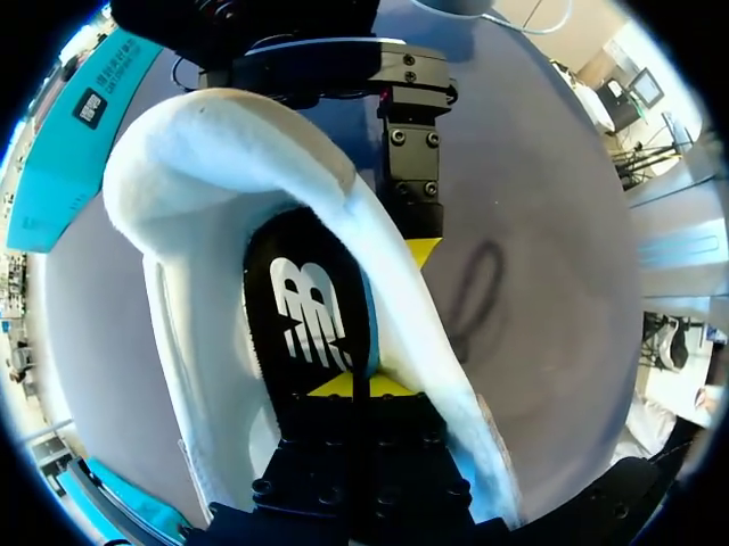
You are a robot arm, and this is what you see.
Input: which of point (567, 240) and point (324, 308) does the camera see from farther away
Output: point (567, 240)
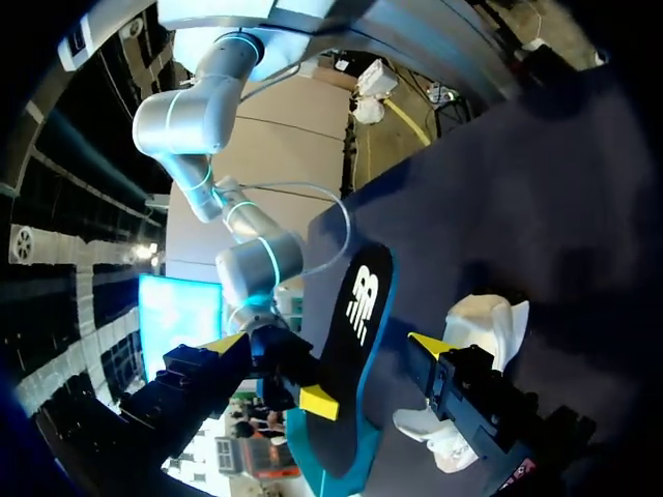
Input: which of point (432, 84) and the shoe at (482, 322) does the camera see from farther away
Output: point (432, 84)
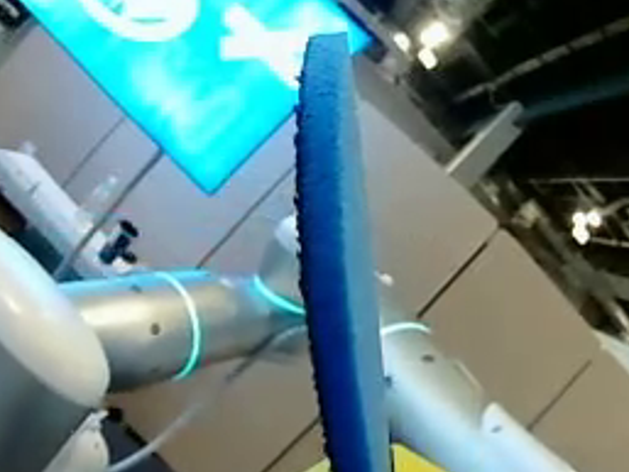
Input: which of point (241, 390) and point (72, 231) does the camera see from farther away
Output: point (241, 390)
